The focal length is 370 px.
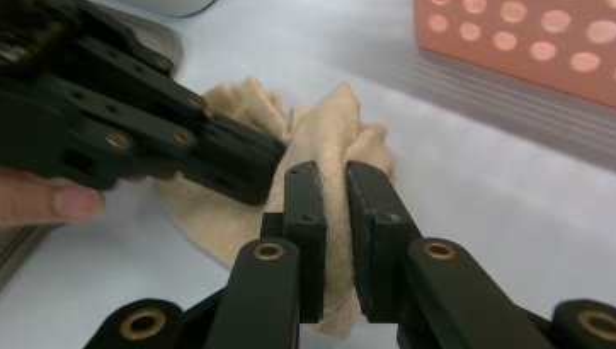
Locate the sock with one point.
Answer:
[325, 137]

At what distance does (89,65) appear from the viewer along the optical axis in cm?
13.2

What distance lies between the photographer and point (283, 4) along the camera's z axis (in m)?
0.236

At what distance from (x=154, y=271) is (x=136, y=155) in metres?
0.076

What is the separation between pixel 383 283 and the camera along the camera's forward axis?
0.071m

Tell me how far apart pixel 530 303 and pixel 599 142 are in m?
0.073

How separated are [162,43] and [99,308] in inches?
6.48

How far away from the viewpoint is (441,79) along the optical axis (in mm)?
182

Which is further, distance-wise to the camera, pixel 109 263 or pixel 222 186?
pixel 109 263

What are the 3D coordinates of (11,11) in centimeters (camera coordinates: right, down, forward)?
(-9.1, -5.0, 11.1)

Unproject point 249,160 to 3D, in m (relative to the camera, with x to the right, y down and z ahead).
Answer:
(-0.023, -0.005, 0.143)

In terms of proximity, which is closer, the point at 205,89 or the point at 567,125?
the point at 567,125

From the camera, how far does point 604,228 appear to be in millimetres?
137

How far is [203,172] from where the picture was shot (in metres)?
0.139

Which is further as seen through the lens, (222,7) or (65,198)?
(222,7)

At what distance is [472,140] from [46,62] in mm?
165

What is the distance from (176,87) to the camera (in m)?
0.145

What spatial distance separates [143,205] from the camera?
0.193 metres
